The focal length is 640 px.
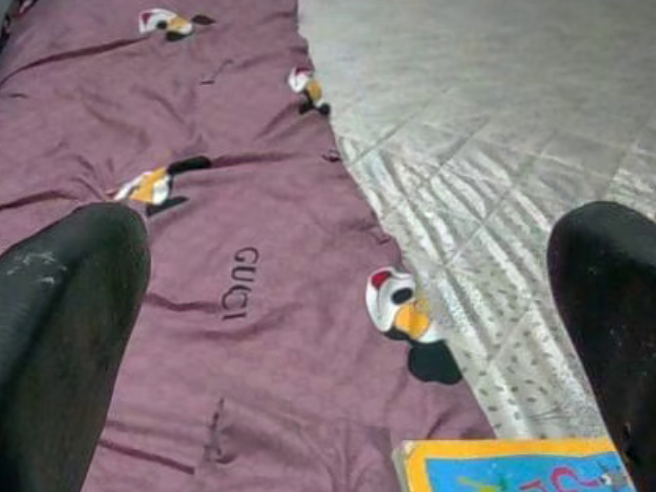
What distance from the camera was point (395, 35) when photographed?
115.1 cm

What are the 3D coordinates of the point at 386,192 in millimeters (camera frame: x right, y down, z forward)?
(67, -62, 744)

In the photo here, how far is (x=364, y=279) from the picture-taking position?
58.6 cm

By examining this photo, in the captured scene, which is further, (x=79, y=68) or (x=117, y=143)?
(x=79, y=68)

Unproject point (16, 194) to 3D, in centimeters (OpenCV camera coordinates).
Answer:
(-33.5, -5.6, 67.7)

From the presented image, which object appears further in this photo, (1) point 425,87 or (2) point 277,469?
(1) point 425,87

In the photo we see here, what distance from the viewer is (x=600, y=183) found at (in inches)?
30.90

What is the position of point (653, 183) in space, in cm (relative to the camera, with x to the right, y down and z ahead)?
(39.9, -7.8, 79.1)

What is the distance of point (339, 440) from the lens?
43.9cm

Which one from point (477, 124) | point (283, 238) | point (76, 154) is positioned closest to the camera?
point (283, 238)

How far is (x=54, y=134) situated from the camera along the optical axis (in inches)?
30.27

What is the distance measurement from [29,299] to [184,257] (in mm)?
542

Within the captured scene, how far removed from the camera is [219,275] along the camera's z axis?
0.578 metres

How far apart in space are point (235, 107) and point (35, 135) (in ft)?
0.818

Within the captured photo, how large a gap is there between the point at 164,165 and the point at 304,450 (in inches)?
16.14

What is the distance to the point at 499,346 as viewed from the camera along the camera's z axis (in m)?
0.568

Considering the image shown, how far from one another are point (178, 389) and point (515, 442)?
0.247m

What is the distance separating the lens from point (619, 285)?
8.2 cm

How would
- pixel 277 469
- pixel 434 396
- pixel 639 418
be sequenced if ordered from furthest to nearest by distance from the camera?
pixel 434 396 → pixel 277 469 → pixel 639 418

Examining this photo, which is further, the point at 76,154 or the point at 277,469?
the point at 76,154

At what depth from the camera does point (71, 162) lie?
0.723 meters

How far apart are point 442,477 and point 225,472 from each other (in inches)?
5.54

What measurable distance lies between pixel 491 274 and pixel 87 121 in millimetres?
525
